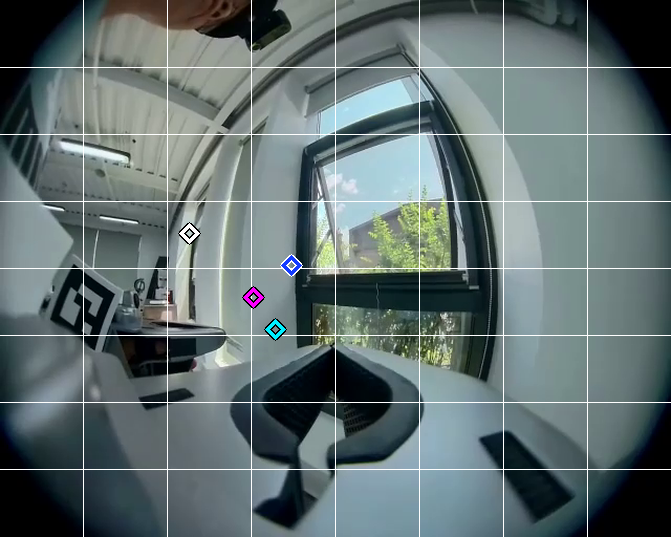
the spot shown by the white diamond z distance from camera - 2.170 meters
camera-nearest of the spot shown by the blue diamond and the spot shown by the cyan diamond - the spot shown by the cyan diamond
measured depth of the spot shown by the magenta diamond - 0.555 meters
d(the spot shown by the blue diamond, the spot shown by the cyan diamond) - 0.301 meters
